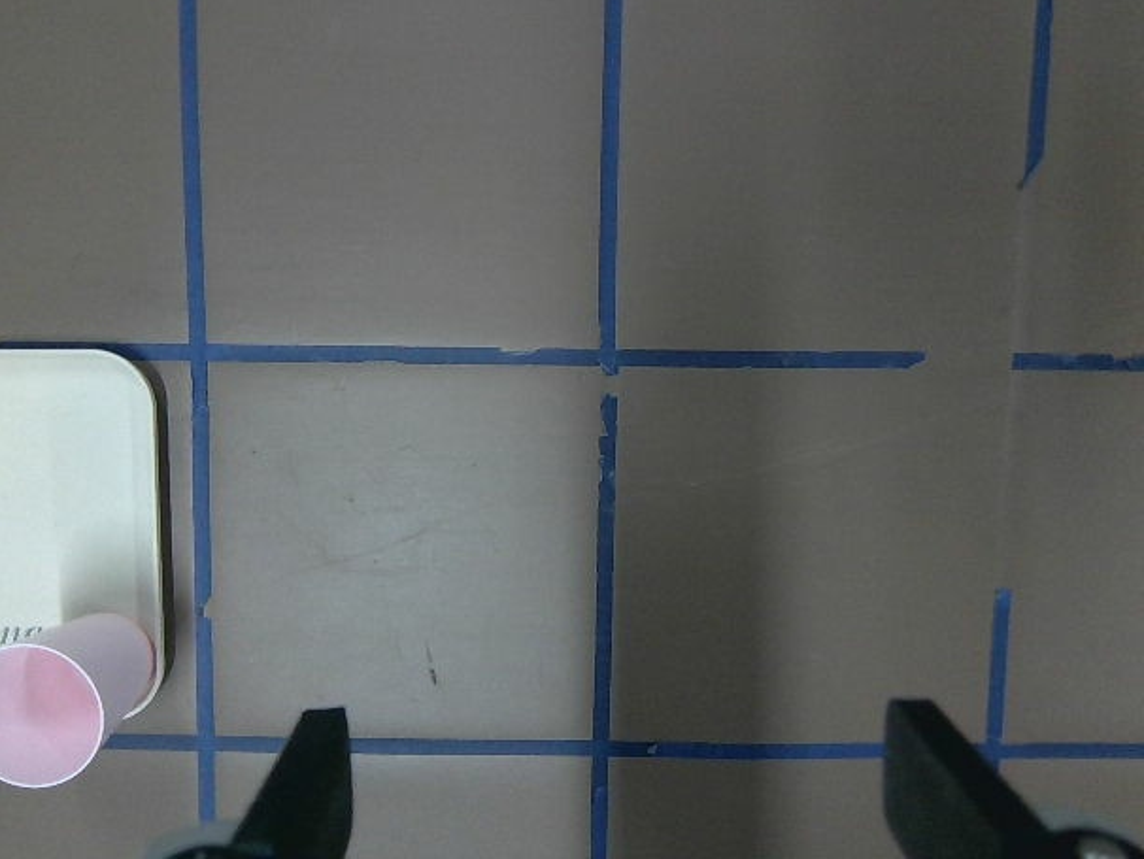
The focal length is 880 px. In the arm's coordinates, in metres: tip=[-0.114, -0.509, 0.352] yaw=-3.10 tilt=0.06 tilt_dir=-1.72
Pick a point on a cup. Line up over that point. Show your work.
Cup: pixel (46, 697)
Where the gripper would land: (564, 473)
Offset right in the image ≈ -0.288 m
Offset up in the image ≈ -0.113 m
Image right, in the arm's axes = (cos(yaw), sin(yaw)) = (cos(-3.10), sin(-3.10)) = (-0.999, -0.042)
Image up, in the arm's axes = (-sin(yaw), cos(yaw)) = (0.042, -0.999)
Move = offset right × image right + offset up × image up = -0.288 × (-0.999, -0.042) + (-0.113) × (0.042, -0.999) = (0.283, 0.125) m
Target = tip + move = (-0.114, -0.509) + (0.283, 0.125) = (0.169, -0.384) m
Distance to move = √(0.283² + 0.125²) = 0.309 m
Lined up to begin with (within 0.02 m)? 0.309 ≥ 0.02, so no
